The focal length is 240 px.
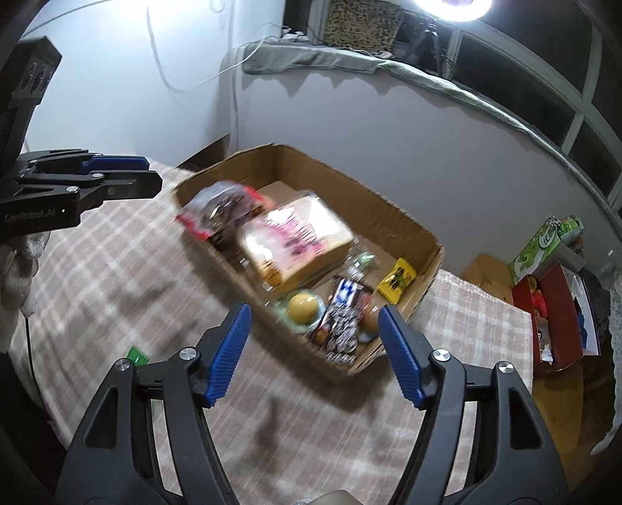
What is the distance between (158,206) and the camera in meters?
0.293

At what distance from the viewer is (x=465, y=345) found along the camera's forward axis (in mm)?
209

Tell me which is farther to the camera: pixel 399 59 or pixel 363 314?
pixel 399 59

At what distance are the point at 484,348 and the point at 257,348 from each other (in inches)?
9.80

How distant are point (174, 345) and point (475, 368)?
226mm

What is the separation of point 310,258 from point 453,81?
1.295 metres

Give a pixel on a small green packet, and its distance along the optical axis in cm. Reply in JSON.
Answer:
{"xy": [136, 356], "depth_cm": 15.8}

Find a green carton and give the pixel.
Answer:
[544,245]

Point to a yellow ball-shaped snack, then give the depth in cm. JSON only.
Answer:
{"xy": [305, 307], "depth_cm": 20.1}

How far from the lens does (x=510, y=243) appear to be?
59.3 centimetres

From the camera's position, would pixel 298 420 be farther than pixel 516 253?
No

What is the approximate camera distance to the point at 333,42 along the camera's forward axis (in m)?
0.867

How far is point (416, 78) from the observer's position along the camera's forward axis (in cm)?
43.0

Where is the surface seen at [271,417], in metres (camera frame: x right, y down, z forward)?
(-0.033, 0.138, 0.155)

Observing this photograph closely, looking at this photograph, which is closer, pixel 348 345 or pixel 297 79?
pixel 348 345

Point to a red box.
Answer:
(552,315)

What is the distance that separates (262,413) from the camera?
0.157m

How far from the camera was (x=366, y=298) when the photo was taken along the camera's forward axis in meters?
0.209

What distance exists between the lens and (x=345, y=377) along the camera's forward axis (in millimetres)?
145

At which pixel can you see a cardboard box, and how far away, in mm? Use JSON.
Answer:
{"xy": [400, 218], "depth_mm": 245}

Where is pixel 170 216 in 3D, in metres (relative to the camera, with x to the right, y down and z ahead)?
(-0.191, -0.039, 0.283)

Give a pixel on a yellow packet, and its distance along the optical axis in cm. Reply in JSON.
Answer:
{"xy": [397, 281], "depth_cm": 23.9}

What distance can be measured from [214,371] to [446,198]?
711 millimetres
